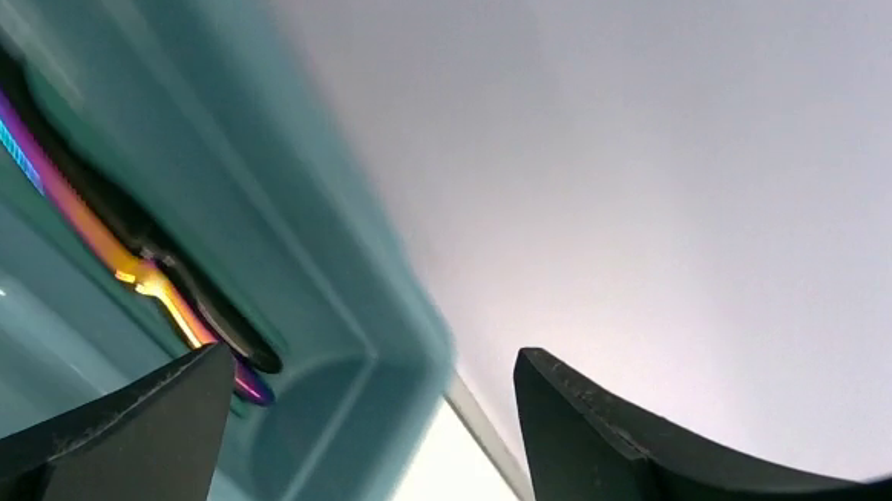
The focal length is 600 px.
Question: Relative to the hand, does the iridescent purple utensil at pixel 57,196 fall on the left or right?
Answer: Left

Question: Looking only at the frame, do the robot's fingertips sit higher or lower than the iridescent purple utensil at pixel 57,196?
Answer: Lower

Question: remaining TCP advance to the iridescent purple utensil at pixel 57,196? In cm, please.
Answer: Around 10.1 centimetres

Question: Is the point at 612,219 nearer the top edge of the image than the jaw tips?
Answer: Yes

